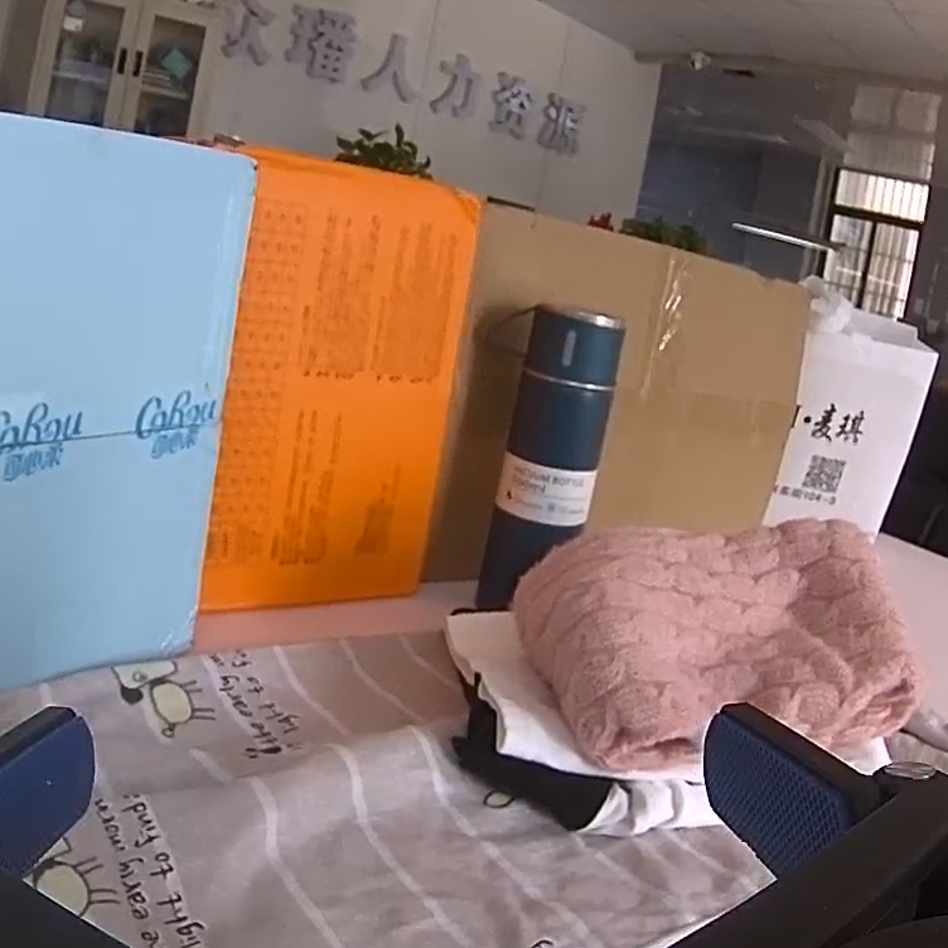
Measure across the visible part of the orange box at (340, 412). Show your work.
Actual size ~ 28.2 cm
Edges: (324, 602), (361, 167)
Size in pixels = sqrt((361 - 324)**2 + (602 - 167)**2) = 437 px
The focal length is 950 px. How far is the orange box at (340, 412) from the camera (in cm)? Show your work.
Depth = focal length * actual size / size in pixels = 950 * 28.2 / 437 = 61.3 cm
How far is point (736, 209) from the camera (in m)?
6.253
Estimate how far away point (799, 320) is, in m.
0.826
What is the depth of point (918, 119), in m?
5.117
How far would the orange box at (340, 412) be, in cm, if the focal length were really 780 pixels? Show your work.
Depth = focal length * actual size / size in pixels = 780 * 28.2 / 437 = 50.3 cm
